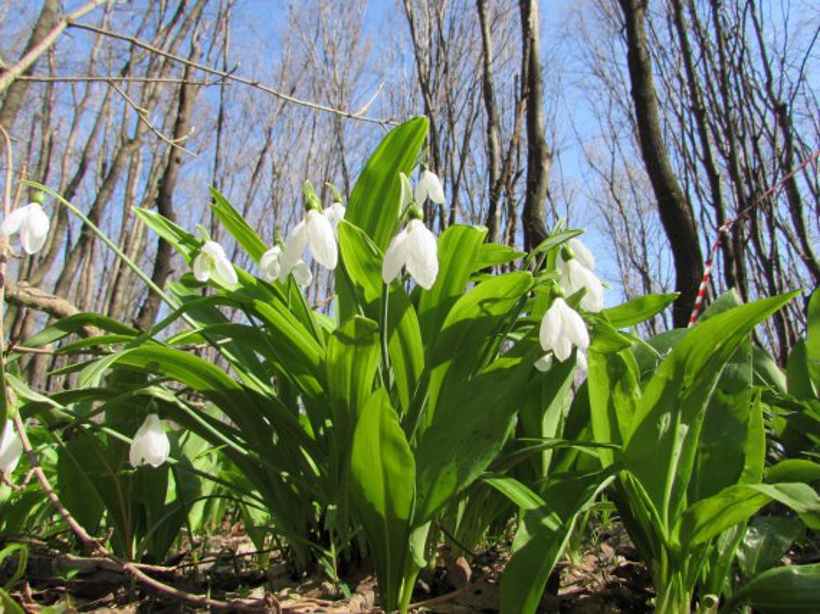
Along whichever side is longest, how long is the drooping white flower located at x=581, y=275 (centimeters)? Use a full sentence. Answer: A ruler laid along the drooping white flower located at x=581, y=275 would read about 3.4 cm.
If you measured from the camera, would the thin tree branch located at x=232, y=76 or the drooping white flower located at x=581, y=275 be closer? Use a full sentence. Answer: Comparing how far the thin tree branch located at x=232, y=76 and the drooping white flower located at x=581, y=275 are from the camera, the nearer is the drooping white flower.
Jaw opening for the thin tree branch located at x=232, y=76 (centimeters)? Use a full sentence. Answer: Width-wise, the thin tree branch located at x=232, y=76 comes in at 0.4 cm.
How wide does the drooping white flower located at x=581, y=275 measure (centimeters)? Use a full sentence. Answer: The estimated width of the drooping white flower located at x=581, y=275 is 1.6 cm.
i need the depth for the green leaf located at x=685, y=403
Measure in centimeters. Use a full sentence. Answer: The camera sees the green leaf located at x=685, y=403 at a depth of 35.8 cm.
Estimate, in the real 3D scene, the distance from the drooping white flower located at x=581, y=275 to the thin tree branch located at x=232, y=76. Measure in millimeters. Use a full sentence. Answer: The distance of the drooping white flower located at x=581, y=275 from the thin tree branch located at x=232, y=76 is about 267 mm.
